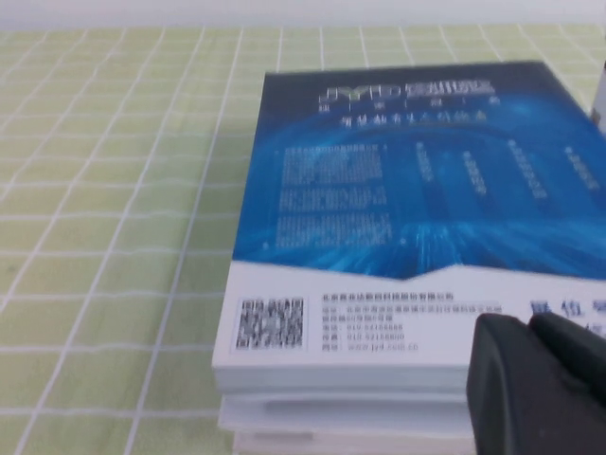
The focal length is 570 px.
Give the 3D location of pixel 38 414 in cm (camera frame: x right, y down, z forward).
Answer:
(-12.4, 8.6, 27.8)

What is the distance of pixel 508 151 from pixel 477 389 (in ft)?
0.84

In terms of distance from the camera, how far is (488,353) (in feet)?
0.34

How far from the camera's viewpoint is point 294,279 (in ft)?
0.86

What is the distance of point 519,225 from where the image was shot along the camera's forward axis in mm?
282

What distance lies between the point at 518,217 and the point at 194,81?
16.14 inches

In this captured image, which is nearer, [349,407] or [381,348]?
[381,348]

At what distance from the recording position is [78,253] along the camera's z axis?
376 mm

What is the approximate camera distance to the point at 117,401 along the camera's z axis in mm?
282

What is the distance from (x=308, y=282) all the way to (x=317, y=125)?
0.496 ft

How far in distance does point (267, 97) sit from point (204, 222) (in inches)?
4.04

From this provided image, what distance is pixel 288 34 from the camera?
0.71 metres

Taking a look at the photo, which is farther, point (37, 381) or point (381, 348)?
point (37, 381)

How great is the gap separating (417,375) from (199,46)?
22.06 inches

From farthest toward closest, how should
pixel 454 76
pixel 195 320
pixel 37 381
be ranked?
1. pixel 454 76
2. pixel 195 320
3. pixel 37 381

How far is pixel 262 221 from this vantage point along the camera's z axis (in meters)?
0.30

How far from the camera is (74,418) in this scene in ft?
0.90

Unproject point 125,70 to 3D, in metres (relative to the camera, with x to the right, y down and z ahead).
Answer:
(-0.187, -0.180, 0.630)

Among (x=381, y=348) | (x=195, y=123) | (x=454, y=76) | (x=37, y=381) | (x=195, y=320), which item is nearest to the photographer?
(x=381, y=348)

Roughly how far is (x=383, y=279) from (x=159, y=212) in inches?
8.18

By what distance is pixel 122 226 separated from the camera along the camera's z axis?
398mm

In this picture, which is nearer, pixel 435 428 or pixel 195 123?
pixel 435 428

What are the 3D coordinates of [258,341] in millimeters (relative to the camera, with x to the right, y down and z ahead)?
(-16, 43, 234)
